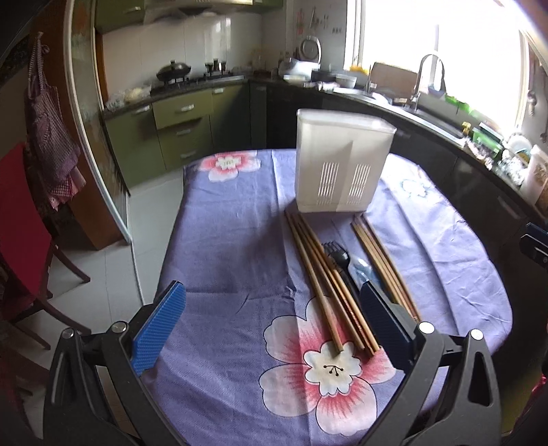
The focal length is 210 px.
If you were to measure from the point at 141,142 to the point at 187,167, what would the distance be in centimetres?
128.7

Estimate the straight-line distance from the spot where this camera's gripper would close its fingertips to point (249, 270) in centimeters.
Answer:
15.7

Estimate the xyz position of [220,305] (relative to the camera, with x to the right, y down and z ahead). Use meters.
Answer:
(-0.064, 0.100, 0.243)

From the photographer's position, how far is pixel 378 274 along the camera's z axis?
273 millimetres

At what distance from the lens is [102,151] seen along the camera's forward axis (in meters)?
1.041

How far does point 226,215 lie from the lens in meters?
0.361

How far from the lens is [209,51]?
1574 mm

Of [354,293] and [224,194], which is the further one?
[224,194]

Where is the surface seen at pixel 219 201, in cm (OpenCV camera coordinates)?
(-9.9, -4.3, 38.9)

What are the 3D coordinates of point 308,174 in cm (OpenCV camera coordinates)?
(5.3, -7.4, 30.0)

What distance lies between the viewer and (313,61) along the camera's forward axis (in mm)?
1367

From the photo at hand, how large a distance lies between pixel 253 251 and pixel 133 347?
0.820ft

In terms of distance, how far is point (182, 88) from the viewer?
132.7 centimetres

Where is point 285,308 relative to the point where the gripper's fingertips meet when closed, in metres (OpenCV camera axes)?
(0.016, 0.066, 0.111)

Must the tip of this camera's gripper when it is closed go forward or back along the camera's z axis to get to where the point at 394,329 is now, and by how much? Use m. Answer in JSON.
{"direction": "back", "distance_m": 0.062}

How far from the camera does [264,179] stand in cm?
44.1

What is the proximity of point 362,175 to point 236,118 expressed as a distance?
175.7 cm

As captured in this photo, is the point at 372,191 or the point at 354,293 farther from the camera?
the point at 372,191

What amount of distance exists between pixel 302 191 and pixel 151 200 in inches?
64.59

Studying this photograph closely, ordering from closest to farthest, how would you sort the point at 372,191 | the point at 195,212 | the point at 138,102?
1. the point at 372,191
2. the point at 195,212
3. the point at 138,102

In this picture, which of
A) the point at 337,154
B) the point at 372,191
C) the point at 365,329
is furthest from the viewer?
the point at 372,191

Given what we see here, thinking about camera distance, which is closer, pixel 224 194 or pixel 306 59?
pixel 224 194

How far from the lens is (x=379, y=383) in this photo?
0.165 m

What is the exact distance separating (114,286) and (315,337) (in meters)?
1.290

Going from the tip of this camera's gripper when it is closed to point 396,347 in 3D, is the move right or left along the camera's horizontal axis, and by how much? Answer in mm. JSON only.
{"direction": "right", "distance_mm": 51}

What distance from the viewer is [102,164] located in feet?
3.282

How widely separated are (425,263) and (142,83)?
7.753 feet
